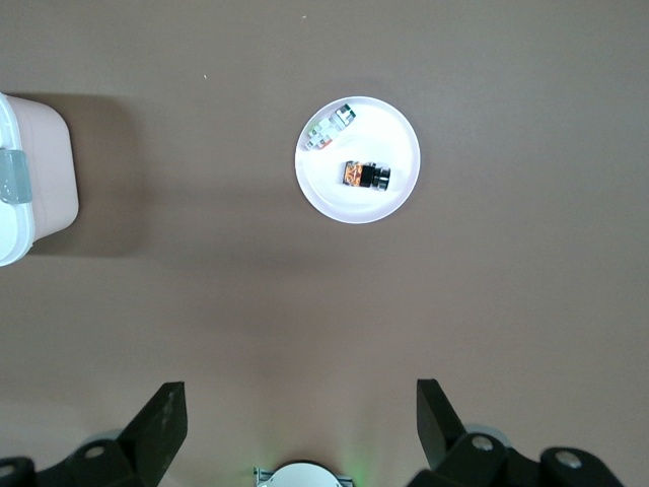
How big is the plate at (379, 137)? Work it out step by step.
Actual span ~ 18.5 cm
Opposite edges: (357, 96), (357, 223)
Span in pixels = 223 - 96 = 127 px
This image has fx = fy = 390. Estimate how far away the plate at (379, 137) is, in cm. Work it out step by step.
Depth = focal length * actual span / span in pixels = 390 * 18.5 / 127 = 56.8 cm
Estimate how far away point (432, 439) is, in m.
0.125
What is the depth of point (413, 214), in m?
0.608
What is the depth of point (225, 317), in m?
0.670
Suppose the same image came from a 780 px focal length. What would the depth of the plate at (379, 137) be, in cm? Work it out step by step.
Depth = focal length * actual span / span in pixels = 780 * 18.5 / 127 = 113.6 cm
